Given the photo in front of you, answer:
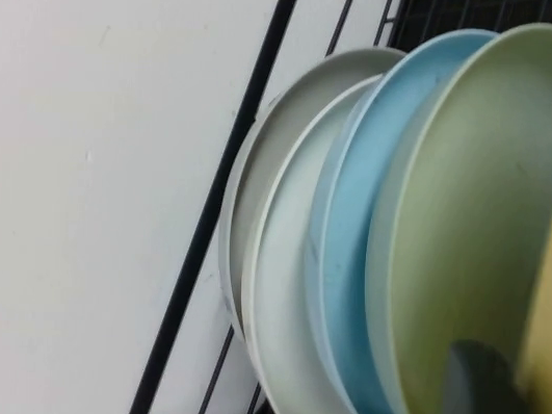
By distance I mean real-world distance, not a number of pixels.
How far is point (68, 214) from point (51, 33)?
91 mm

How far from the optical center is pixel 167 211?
375 mm

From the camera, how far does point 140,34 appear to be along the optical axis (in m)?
0.347

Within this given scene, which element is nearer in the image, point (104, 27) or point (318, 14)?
point (104, 27)

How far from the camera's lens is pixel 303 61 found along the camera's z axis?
1.424 feet

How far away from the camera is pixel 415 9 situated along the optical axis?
1.642 feet

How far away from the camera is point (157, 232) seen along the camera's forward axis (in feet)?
1.223

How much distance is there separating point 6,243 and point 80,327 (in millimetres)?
64

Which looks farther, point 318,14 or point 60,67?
point 318,14

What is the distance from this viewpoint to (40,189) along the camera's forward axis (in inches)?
12.64

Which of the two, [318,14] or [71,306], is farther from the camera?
[318,14]

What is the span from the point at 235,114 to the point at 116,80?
0.085 m

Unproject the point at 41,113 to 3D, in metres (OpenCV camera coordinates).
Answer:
(-0.116, -0.046, 0.315)

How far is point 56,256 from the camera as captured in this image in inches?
13.09

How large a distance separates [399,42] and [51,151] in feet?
0.959

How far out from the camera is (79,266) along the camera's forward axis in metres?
0.342

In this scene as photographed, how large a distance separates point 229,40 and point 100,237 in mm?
144

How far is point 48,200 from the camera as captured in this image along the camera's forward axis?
0.325 meters

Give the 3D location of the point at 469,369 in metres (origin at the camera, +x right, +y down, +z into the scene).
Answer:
(0.030, 0.025, 0.097)

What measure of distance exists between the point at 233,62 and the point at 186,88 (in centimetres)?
4.0

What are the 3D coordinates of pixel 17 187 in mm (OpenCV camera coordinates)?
(-127, -9, 313)
